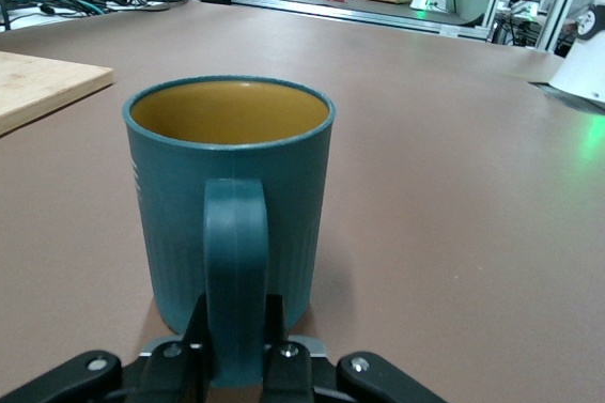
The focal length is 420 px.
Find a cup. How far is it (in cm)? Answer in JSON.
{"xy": [231, 150], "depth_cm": 12.2}
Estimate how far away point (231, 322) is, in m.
0.120
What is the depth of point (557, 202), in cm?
33.1
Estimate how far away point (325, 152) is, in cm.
14.6
